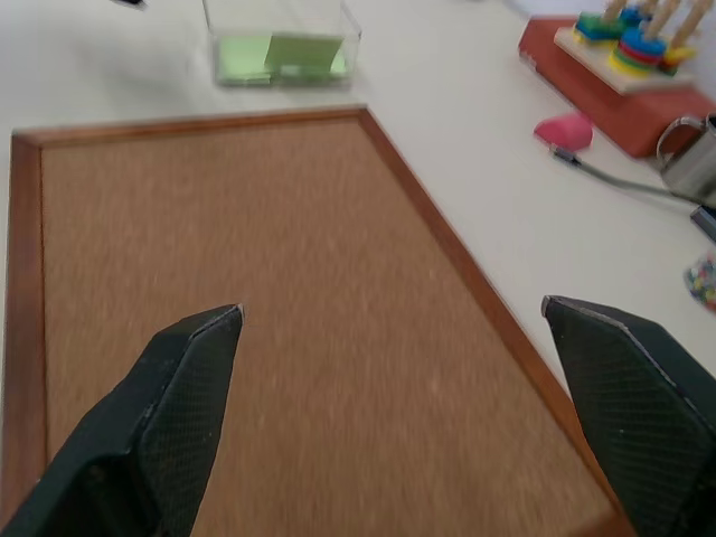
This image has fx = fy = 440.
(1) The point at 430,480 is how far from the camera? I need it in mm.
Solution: about 225 millimetres
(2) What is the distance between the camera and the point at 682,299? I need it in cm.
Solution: about 36.4 centimetres
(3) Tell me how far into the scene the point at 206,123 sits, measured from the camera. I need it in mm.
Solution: about 365 millimetres
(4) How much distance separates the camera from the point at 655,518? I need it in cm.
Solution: about 6.7 centimetres
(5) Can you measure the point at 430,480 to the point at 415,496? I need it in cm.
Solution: about 1.1 centimetres
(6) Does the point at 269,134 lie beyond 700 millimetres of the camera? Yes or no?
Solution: no
